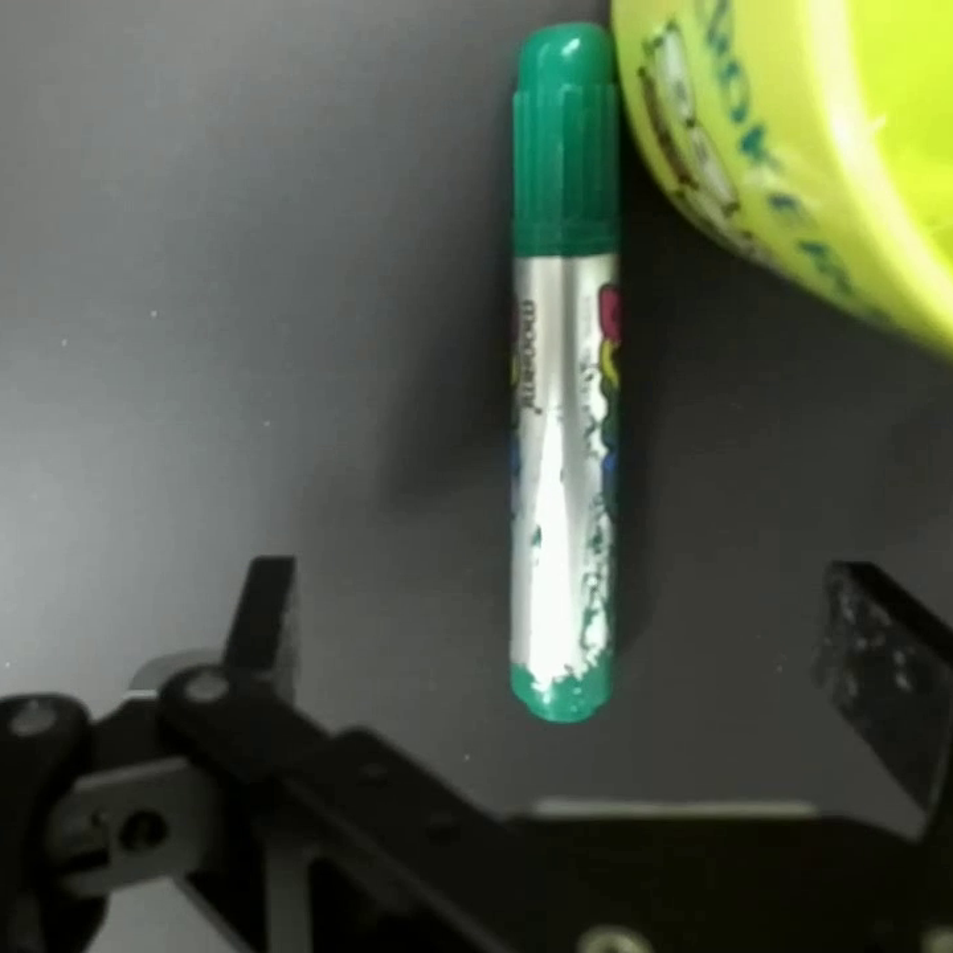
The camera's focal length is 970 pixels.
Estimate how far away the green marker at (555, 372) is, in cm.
16.3
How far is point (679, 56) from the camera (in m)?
0.11
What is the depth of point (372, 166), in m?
0.17
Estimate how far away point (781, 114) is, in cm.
8.0
